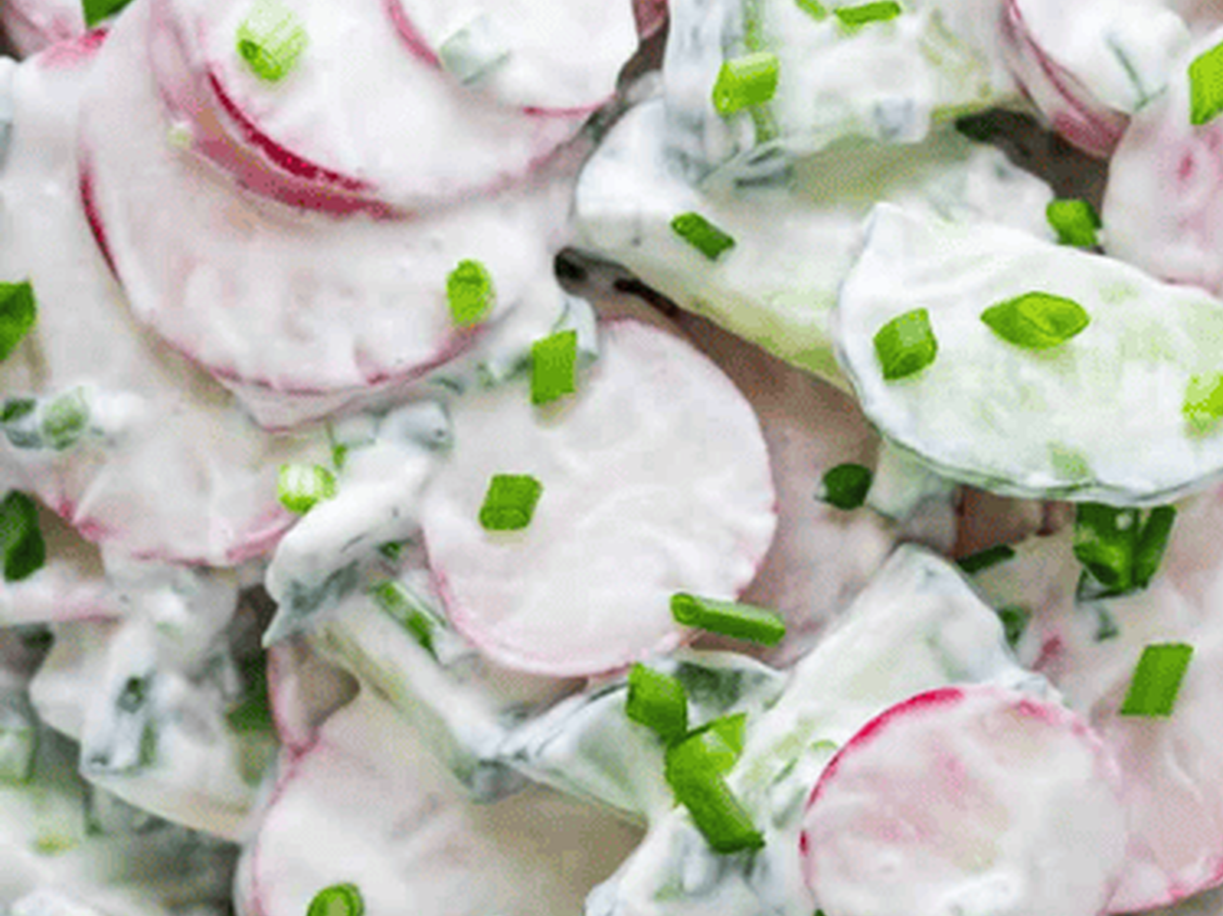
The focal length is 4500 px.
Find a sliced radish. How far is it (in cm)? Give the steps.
Position in the image: (295, 263)
Edges: (86, 191), (544, 328)
Apparent size = sqrt((544 - 86)^2 + (328 - 191)^2) = 478 px
True size: about 3.5 cm
Distance = focal length * true size / apparent size = 4500 * 3.5 / 478 = 32.9 cm
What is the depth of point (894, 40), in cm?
33.1
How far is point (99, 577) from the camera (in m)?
0.338
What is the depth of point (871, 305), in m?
0.325
